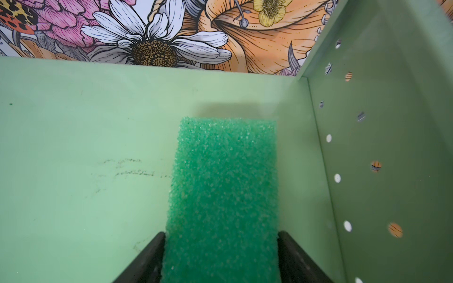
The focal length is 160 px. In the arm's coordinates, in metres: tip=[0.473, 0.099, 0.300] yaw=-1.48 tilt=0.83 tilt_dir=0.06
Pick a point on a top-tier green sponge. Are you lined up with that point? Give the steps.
Top-tier green sponge: pixel (223, 191)
Where the gripper would land, going straight down: (220, 240)
Offset right in the picture ≈ 0.001 m
Offset up in the picture ≈ 0.025 m
Picture right, in the arm's axes = (cos(yaw), sin(yaw)) = (cos(-1.48), sin(-1.48)) = (0.091, -0.996)
Picture up, in the arm's axes = (-sin(yaw), cos(yaw)) = (0.996, 0.091)
Move = offset right × picture right + offset up × picture up = 0.001 × (0.091, -0.996) + 0.025 × (0.996, 0.091) = (0.025, 0.001) m
New position = tip + move = (0.473, 0.099) + (0.025, 0.001) = (0.498, 0.100) m
Distance to move = √(0.025² + 0.001²) = 0.025 m
Lined up (within 0.02 m)? 0.025 ≥ 0.02, so no
